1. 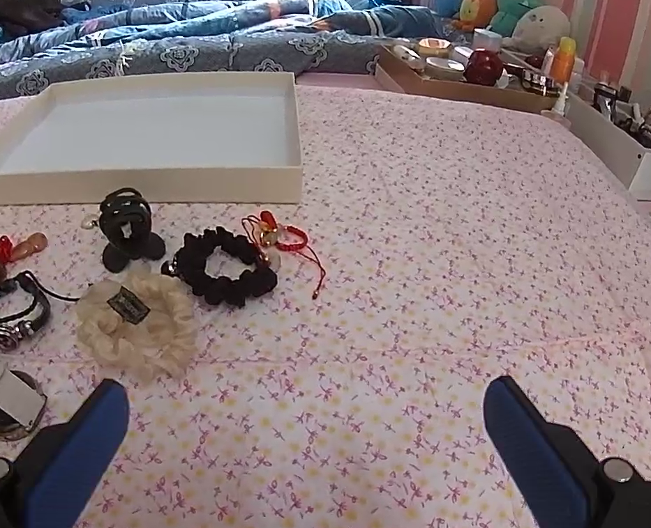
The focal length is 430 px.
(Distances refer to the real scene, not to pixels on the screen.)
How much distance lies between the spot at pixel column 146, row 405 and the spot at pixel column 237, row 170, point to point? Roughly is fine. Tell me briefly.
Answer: approx 189 mm
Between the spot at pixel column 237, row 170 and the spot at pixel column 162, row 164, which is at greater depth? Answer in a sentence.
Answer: That's the spot at pixel column 162, row 164.
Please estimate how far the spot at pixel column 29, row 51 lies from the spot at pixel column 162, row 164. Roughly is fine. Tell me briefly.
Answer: Looks like 1610 mm.
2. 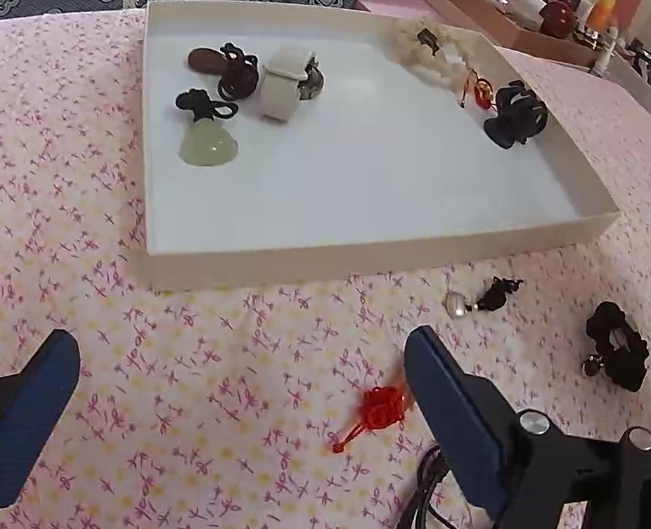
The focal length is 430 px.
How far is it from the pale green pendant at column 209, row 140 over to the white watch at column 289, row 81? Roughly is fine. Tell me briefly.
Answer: Somewhere around 61 mm.
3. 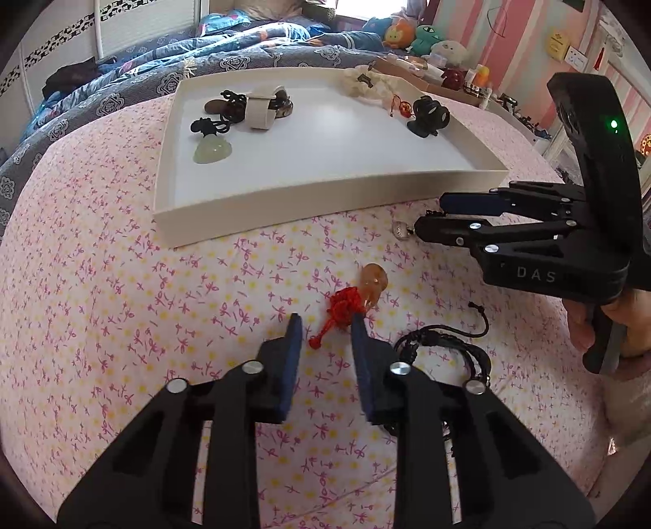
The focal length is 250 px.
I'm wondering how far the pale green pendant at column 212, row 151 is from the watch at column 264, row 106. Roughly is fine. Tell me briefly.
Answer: 61 mm or so.
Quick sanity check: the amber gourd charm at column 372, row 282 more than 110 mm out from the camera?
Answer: yes
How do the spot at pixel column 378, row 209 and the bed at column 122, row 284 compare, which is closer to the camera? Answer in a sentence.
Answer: The bed at column 122, row 284 is closest.
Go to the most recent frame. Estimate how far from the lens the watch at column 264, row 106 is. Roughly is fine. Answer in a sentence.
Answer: I'd say 187 mm.
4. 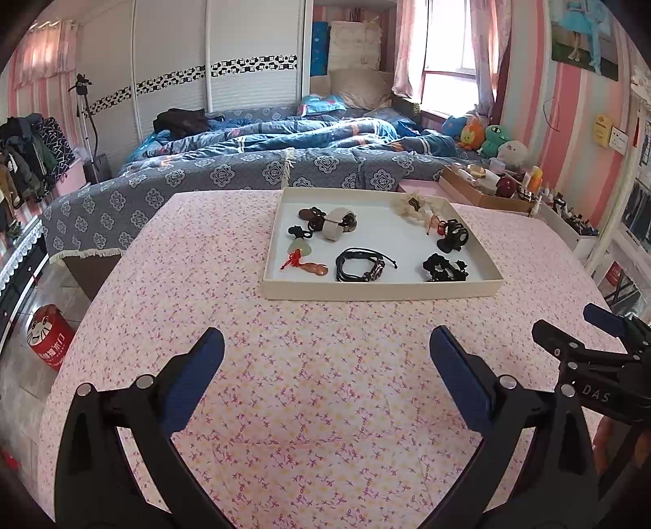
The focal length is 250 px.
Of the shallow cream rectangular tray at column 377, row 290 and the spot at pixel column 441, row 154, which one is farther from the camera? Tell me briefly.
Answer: Looks like the spot at pixel column 441, row 154.
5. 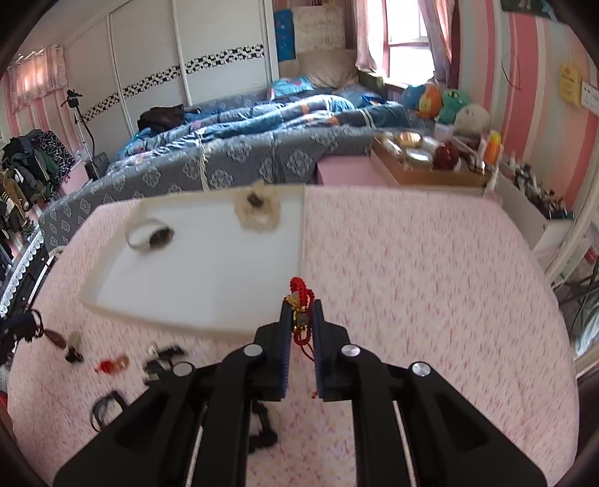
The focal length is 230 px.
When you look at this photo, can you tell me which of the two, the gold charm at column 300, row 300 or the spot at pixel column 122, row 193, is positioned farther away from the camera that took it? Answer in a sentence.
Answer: The spot at pixel column 122, row 193 is the farther one.
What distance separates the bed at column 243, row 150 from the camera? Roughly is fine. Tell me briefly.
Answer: Approximately 684 mm.
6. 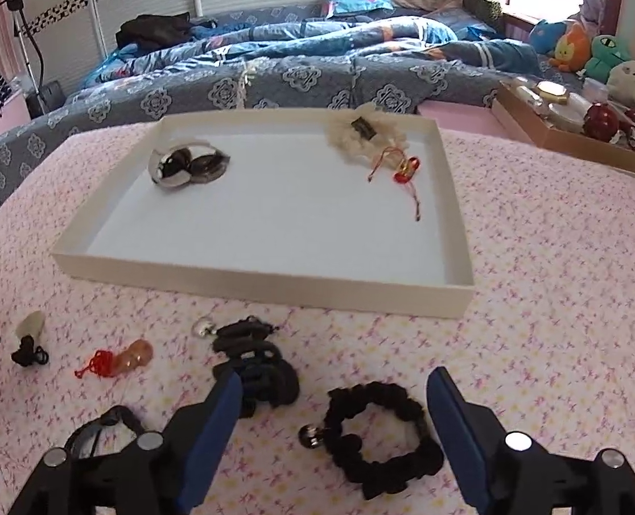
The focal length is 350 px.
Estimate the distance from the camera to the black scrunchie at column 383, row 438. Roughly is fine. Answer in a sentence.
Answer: The depth is 171 mm.
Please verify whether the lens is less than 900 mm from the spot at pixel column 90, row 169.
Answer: yes
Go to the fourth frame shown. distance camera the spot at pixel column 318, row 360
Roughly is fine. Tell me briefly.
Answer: Depth: 240 mm.
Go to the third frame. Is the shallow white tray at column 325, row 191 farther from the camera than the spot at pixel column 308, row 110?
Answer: no
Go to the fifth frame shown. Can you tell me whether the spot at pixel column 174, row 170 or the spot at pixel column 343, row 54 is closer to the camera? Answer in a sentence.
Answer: The spot at pixel column 174, row 170 is in front.
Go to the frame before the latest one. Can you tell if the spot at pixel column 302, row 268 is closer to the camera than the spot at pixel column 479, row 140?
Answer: yes
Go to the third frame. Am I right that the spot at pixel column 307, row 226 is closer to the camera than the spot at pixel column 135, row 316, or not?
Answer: no
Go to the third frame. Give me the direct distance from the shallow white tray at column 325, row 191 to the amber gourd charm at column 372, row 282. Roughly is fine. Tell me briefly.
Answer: Straight line: 61 mm.
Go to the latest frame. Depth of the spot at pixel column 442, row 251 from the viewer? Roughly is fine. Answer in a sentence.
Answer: The spot at pixel column 442, row 251 sits about 261 mm away.
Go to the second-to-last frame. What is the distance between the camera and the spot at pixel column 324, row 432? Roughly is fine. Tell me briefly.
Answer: Depth: 150 mm.
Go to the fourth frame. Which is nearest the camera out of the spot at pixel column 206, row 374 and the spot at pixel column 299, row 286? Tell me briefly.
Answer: Closer: the spot at pixel column 206, row 374
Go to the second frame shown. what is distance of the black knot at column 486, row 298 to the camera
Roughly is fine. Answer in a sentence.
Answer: I'd say 235 mm.
